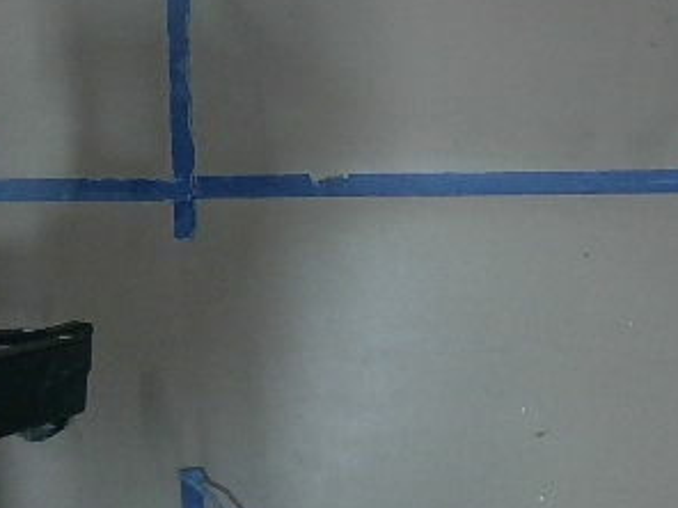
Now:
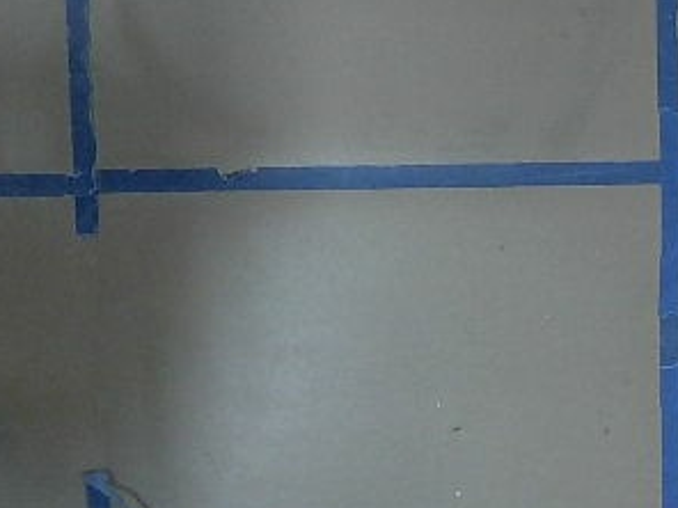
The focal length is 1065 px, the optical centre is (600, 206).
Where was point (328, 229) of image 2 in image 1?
[417, 235]
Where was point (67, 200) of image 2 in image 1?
[166, 204]
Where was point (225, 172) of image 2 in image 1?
[318, 178]
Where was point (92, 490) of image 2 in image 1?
[187, 487]
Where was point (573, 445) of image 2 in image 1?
[656, 452]
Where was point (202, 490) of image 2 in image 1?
[292, 489]
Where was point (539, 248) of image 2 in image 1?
[624, 255]
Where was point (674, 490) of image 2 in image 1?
out of view
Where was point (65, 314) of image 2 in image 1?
[162, 315]
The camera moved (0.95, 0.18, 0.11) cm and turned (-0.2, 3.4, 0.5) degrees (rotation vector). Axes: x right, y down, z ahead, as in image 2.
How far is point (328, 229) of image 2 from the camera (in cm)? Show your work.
In image 1: (417, 235)
Lens distortion: small
With the camera's turn undone = (417, 235) rotated by (0.2, -3.4, -0.5) degrees = (351, 233)
Parallax in x = 351 - 328 = 23 px
Pixels from centre = 351 - 600 = -249 px
Depth = (focal length · move right - pixels from centre · move ahead) / parallax = (1065 · 0.95 - (-249) · 0.11) / 23 = (1011.75 - (-27.39)) / 23 = 1039.14 / 23 = 45.2 cm
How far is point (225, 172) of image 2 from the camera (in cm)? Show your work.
In image 1: (318, 178)
Lens distortion: small
With the camera's turn undone = (318, 178) rotated by (0.2, -3.4, -0.5) degrees = (249, 177)
Parallax in x = 249 - 225 = 24 px
Pixels from centre = 249 - 600 = -351 px
Depth = (focal length · move right - pixels from centre · move ahead) / parallax = (1065 · 0.95 - (-351) · 0.11) / 24 = (1011.75 - (-38.61)) / 24 = 1050.36 / 24 = 43.8 cm
